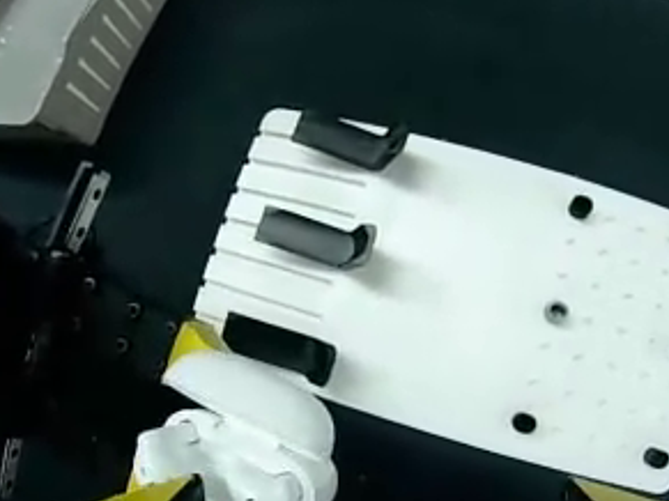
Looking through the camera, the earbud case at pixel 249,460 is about 11.3 cm away.
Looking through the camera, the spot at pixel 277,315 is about 27.4 cm away.
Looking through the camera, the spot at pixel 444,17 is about 30.7 cm away.
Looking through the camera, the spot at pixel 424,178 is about 27.1 cm away.
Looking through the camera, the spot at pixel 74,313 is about 14.6 cm away.
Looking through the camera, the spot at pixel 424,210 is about 26.7 cm away.
